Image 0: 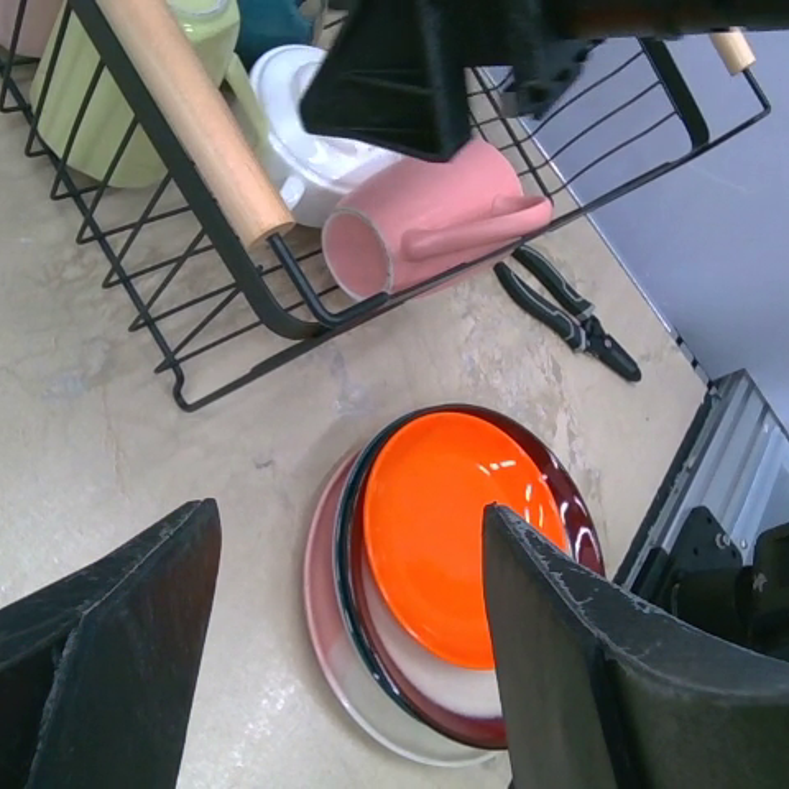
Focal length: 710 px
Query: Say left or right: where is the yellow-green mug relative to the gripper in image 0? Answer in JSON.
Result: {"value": "left"}
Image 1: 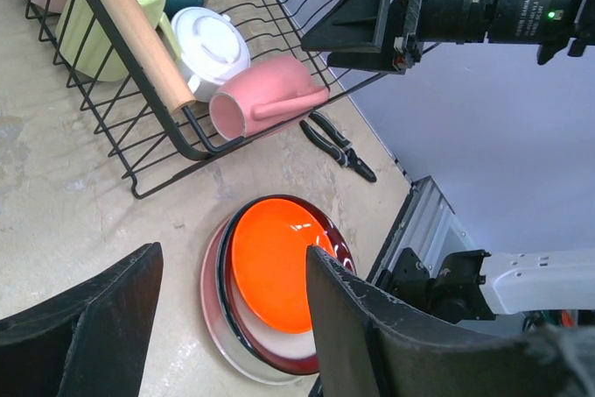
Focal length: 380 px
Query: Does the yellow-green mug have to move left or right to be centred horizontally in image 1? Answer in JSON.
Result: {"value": "right"}
